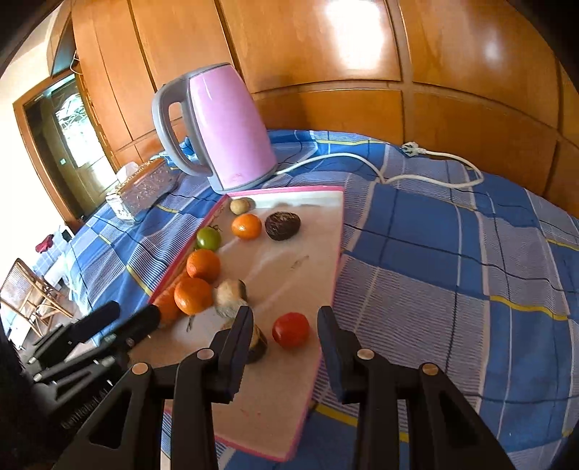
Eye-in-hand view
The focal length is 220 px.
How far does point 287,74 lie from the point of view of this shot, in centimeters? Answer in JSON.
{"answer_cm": 38.1}
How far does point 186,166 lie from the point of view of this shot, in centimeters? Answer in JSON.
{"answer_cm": 32.0}
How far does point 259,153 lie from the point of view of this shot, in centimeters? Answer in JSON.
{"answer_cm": 36.7}
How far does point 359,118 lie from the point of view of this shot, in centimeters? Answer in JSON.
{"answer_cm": 39.2}
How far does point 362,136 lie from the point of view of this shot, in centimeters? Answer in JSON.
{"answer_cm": 41.1}
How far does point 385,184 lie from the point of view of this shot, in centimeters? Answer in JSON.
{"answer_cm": 30.0}
